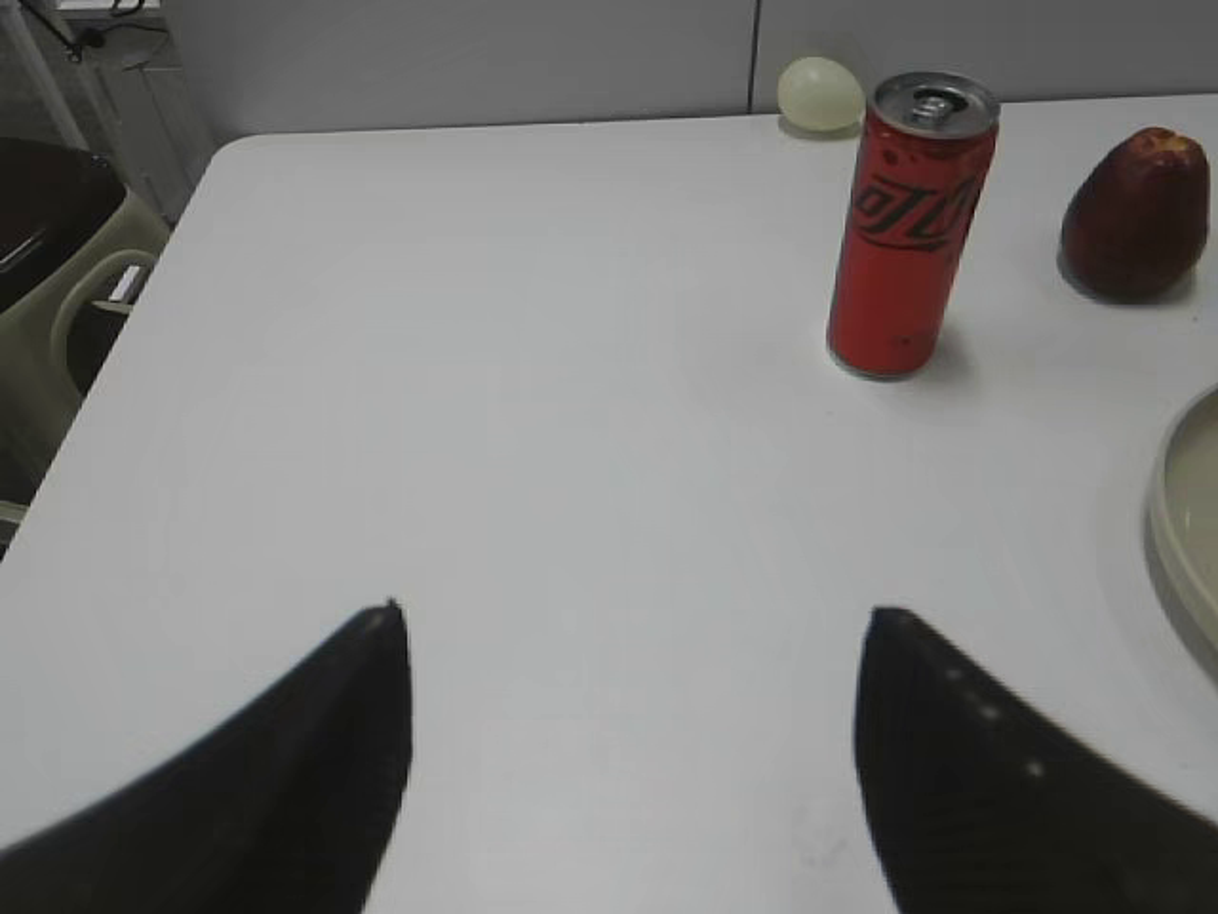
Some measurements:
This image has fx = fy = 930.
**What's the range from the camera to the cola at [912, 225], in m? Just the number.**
0.394

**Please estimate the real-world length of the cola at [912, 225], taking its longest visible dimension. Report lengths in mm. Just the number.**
143

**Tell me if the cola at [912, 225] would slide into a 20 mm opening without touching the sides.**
No.

